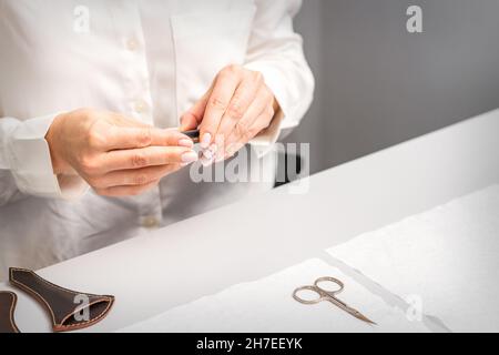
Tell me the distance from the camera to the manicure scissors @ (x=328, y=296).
3.3 feet

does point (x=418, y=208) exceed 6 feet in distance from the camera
No

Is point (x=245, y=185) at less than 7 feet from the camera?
Yes

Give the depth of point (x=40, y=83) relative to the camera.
4.1 feet

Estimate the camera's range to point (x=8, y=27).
4.0 feet

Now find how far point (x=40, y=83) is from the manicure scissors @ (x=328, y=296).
1.6 feet

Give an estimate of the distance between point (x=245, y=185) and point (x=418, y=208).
1.1 feet

